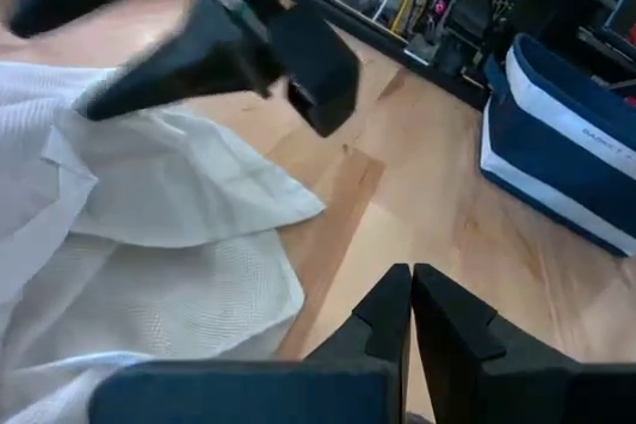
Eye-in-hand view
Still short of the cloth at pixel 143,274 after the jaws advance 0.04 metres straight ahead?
Yep.
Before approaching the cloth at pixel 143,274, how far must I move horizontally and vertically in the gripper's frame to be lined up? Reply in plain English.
The sideways and vertical offset from the gripper's axis to the cloth at pixel 143,274 is 0.121 metres to the left and 0.034 metres down.
